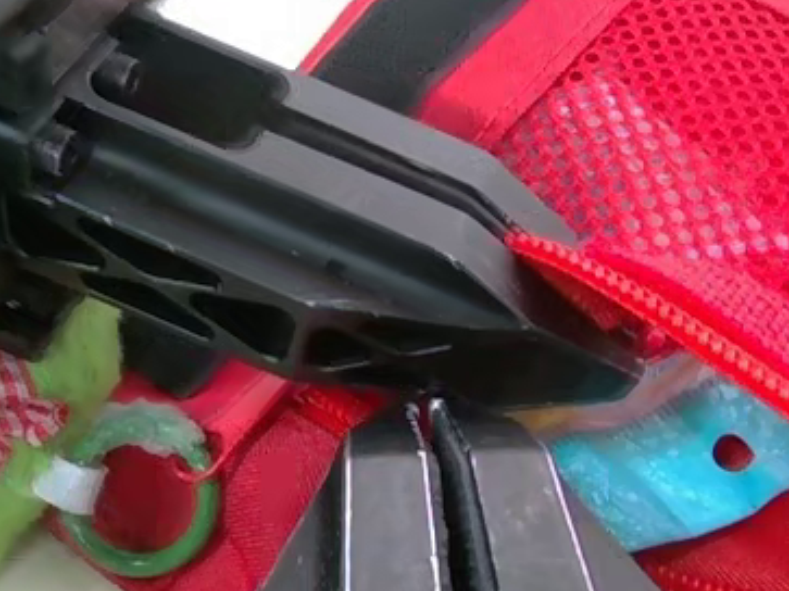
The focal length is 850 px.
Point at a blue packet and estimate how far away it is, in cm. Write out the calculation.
Pixel: (681, 444)
Endpoints: (675, 403), (725, 526)
Apparent span = √((725 - 675)² + (526 - 403)²) = 133 px
True span ≈ 1.8 cm
Depth = focal length · true span / apparent span = 850 · 1.8 / 133 = 11.5 cm
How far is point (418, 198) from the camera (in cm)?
9.5
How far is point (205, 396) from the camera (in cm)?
14.0
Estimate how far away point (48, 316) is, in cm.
11.6
